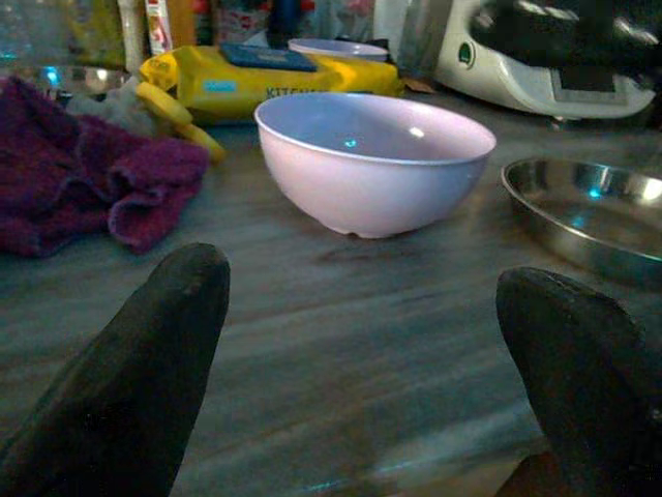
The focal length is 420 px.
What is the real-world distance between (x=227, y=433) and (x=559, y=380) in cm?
10.4

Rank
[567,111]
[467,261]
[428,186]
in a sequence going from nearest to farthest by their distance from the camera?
[428,186] → [467,261] → [567,111]

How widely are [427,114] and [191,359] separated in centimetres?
25.8

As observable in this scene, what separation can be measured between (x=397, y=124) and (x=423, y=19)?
500 mm

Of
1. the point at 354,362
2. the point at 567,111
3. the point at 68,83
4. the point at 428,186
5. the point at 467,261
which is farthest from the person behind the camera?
the point at 567,111

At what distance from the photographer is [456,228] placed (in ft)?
0.889

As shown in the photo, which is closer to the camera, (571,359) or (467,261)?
(571,359)

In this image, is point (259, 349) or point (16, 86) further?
point (16, 86)

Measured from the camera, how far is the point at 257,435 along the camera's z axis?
137 mm

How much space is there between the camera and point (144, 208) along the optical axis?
226 mm

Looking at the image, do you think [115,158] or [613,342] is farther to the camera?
[115,158]

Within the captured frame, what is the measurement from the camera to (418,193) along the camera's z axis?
0.203 meters

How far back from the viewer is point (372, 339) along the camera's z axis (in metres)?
0.179

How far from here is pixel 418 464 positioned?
5.37 inches

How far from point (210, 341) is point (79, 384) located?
32mm

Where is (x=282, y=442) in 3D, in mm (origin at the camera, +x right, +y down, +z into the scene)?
(-17, 62, 136)

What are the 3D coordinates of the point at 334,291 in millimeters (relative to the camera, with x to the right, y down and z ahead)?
(-1, 19, 203)

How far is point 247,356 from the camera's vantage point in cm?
16.3

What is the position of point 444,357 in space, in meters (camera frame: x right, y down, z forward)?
(0.045, 0.044, 0.174)

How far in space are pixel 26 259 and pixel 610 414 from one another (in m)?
0.233

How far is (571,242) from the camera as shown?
23.3cm

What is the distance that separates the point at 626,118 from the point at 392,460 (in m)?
0.681

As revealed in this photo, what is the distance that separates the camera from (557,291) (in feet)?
0.265
